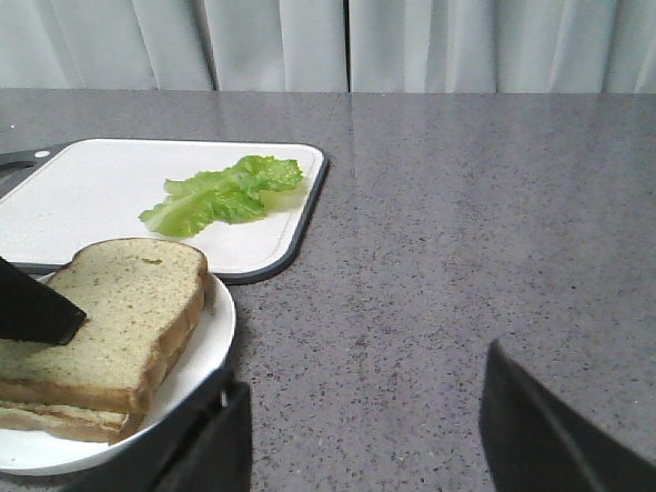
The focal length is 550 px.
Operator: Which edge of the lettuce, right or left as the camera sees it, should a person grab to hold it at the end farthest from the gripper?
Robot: left
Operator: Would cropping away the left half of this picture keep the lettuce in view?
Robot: no
